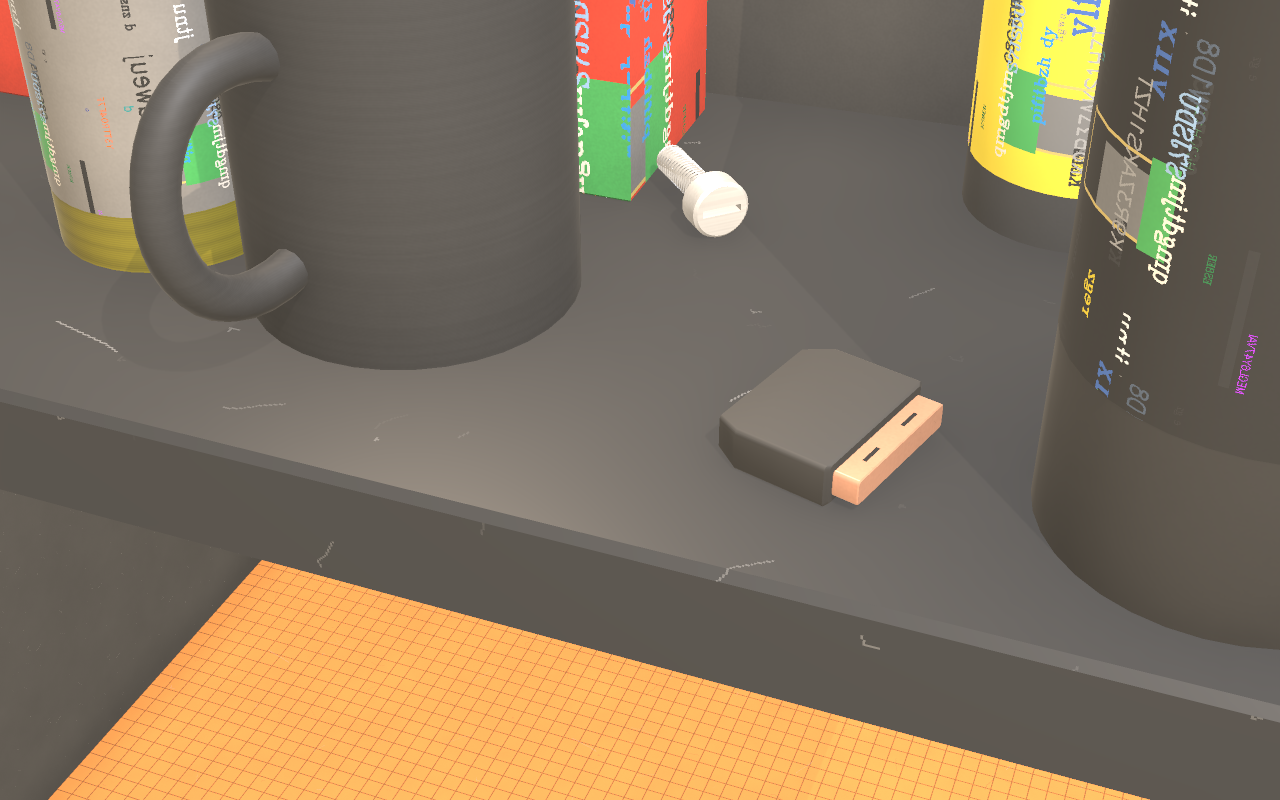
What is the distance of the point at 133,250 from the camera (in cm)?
40.5

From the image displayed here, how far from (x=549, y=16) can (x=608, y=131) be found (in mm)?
81

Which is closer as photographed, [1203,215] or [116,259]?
[1203,215]

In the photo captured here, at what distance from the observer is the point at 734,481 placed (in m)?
0.339

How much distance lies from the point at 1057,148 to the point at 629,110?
105 mm

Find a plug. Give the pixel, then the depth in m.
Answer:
(828, 426), 0.337 m

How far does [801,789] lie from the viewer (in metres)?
1.233

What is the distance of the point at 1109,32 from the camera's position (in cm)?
27.6

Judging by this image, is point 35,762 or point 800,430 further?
point 35,762

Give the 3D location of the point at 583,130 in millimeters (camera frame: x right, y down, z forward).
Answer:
(-14, -69, 430)

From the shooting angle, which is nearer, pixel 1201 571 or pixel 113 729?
pixel 1201 571

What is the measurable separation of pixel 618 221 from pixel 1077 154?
0.114 metres

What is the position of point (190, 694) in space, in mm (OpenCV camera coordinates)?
(-352, 230, 1315)

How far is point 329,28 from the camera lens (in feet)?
1.076

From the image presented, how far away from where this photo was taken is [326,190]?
0.349 metres

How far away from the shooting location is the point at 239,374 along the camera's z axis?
371 mm

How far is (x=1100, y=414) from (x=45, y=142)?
25.4 cm

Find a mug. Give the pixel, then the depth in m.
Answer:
(377, 175), 0.345 m

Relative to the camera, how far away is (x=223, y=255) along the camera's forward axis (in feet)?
1.350
